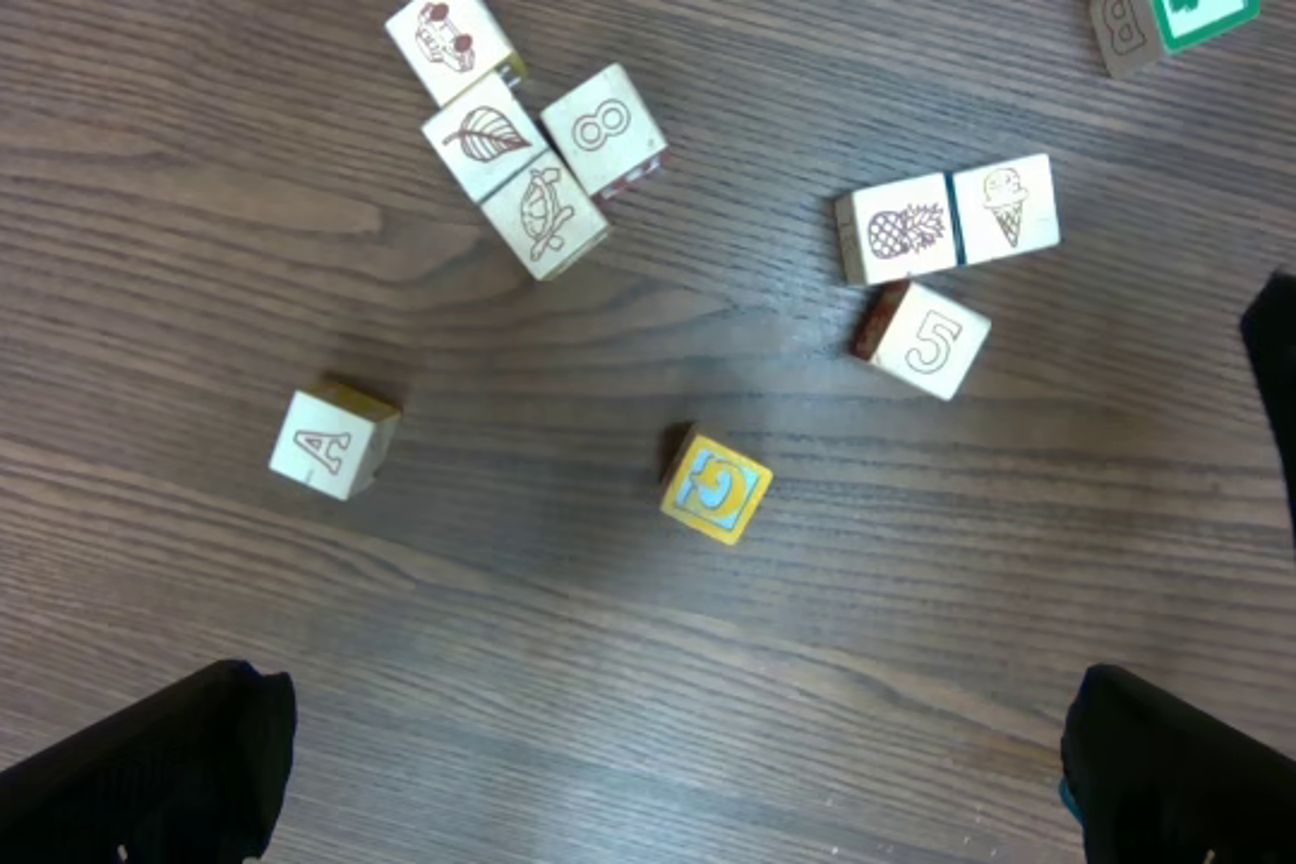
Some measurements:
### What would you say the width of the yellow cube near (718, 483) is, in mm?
32 mm

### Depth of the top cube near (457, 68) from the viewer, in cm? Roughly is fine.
24 cm

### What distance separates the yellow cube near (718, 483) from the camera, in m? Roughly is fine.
0.26 m

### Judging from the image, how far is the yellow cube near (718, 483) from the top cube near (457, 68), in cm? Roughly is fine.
16 cm

